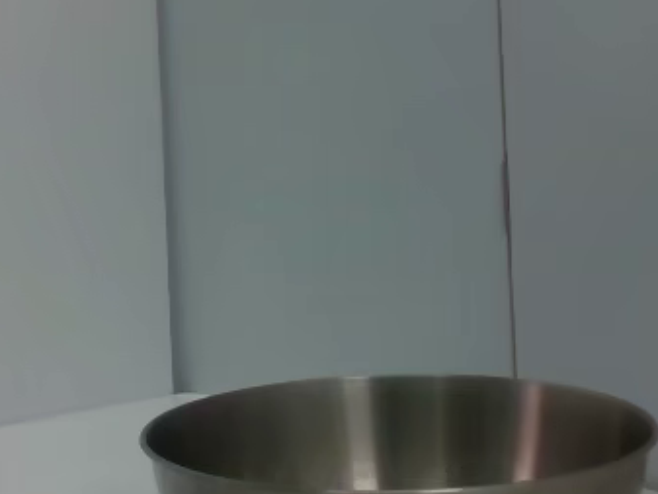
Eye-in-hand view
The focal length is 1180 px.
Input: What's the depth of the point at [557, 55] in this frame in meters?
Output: 0.756 meters
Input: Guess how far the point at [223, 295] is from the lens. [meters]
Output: 1.037 meters
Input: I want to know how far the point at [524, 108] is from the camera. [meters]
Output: 0.778 meters
